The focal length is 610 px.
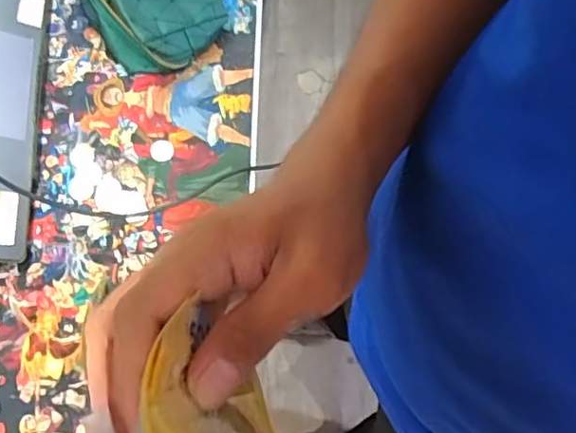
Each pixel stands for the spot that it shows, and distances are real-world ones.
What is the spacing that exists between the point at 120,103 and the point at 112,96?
13 mm

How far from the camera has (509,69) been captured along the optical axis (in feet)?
0.808

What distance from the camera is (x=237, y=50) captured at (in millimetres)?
640

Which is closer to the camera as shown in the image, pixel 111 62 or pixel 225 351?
pixel 225 351

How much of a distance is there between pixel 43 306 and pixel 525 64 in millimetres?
442

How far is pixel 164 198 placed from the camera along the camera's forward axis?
57.3cm

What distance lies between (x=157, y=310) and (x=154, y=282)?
1.3cm

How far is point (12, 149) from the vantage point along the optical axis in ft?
1.775

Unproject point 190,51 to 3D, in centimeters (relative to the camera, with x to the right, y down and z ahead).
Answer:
(-10.0, -16.9, 60.4)

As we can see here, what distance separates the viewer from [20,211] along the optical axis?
0.513 meters

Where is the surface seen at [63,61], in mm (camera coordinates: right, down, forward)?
(-238, -164, 610)

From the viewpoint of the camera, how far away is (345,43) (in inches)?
63.19

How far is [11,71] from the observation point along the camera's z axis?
0.567 meters

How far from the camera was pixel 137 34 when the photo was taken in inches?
22.24

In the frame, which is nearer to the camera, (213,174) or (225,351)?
(225,351)

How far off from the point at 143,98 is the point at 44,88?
0.102 metres

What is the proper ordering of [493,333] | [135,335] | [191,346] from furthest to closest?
[493,333] → [191,346] → [135,335]

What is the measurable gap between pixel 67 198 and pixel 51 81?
133mm

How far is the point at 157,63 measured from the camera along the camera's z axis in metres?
0.608

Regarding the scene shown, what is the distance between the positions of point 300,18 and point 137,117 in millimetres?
1081

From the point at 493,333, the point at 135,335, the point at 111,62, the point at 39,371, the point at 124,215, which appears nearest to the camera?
the point at 135,335

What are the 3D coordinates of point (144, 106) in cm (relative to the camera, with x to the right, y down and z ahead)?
(-14.7, -11.2, 60.3)

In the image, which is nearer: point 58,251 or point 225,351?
point 225,351
